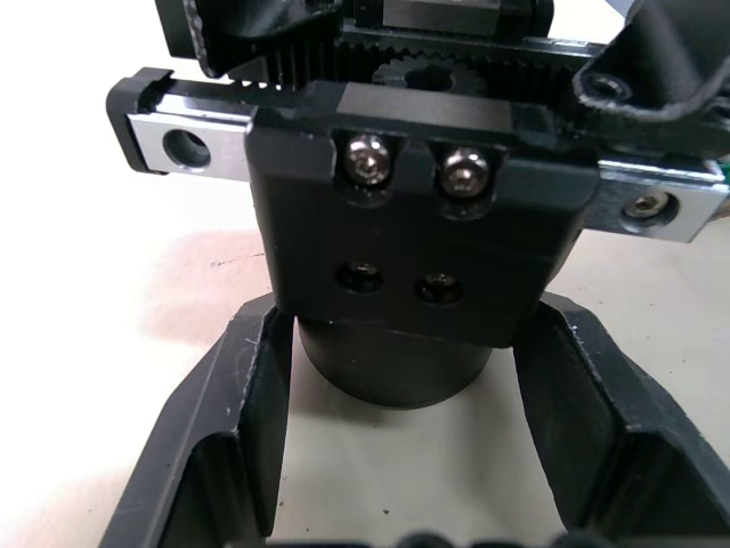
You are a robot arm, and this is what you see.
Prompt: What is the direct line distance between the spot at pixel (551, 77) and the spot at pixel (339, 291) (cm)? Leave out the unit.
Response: 4.5

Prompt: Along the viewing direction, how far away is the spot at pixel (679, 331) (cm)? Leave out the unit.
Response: 10.9

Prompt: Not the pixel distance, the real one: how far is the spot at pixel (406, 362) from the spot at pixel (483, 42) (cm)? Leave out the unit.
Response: 5.1

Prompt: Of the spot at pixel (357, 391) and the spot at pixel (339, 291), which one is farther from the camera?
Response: spot at pixel (357, 391)

